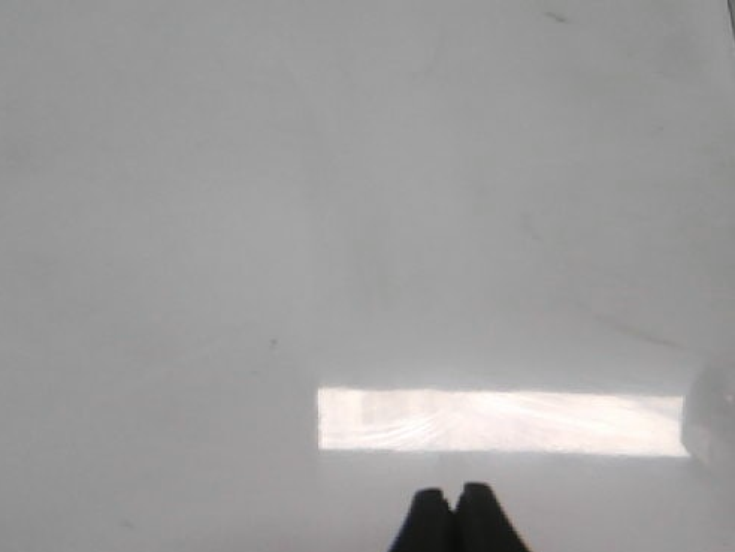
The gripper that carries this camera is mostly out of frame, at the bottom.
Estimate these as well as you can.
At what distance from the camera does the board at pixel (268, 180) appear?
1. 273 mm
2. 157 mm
1
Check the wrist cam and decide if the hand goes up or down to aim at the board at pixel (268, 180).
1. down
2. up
2
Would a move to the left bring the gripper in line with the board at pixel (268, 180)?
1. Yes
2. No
1
